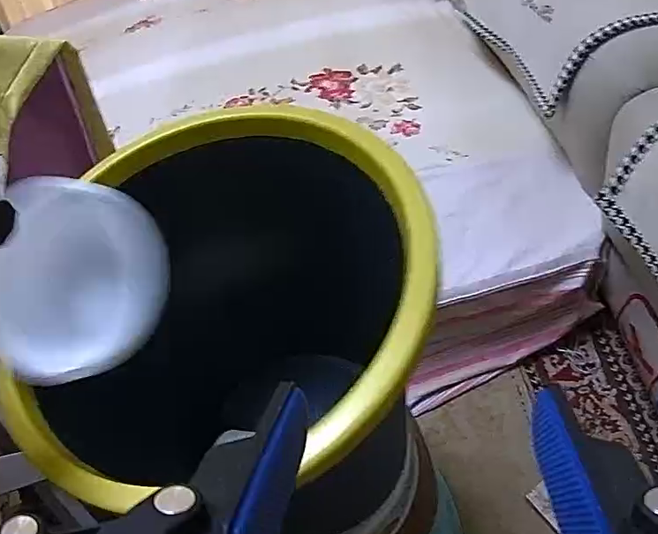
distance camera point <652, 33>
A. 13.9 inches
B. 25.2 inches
B
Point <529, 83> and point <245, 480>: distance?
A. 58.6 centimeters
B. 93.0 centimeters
B
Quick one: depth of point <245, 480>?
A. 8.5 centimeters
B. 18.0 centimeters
A
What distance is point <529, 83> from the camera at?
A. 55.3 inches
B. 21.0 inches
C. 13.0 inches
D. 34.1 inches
D
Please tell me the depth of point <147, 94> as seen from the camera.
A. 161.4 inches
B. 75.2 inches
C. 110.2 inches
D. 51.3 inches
D
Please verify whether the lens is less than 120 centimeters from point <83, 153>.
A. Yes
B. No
A
